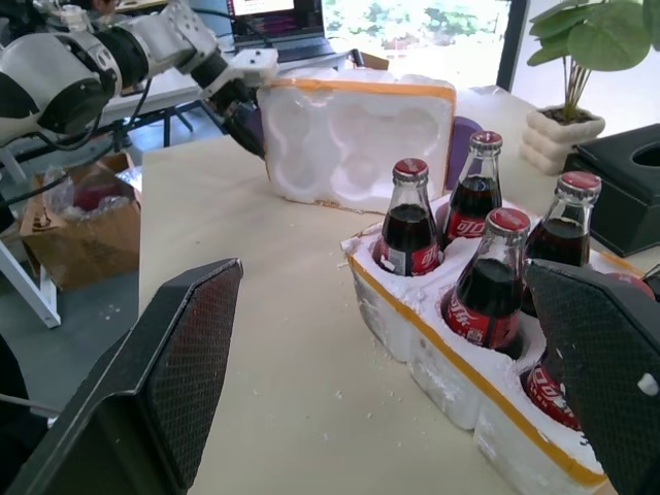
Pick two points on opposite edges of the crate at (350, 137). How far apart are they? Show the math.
True size ≈ 24.1 cm
Endpoints: (263, 125), (447, 151)
Size in the image = sqrt((447 - 263)^2 + (151 - 125)^2) = 186 px
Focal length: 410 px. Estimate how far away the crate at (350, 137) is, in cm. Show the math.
Distance = focal length * true size / size in the image = 410 * 24.1 / 186 = 53.1 cm
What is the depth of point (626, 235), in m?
0.48
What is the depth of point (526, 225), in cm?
25.7
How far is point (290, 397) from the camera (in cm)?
38.0
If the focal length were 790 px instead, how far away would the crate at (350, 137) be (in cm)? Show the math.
Distance = focal length * true size / size in the image = 790 * 24.1 / 186 = 102.4 cm
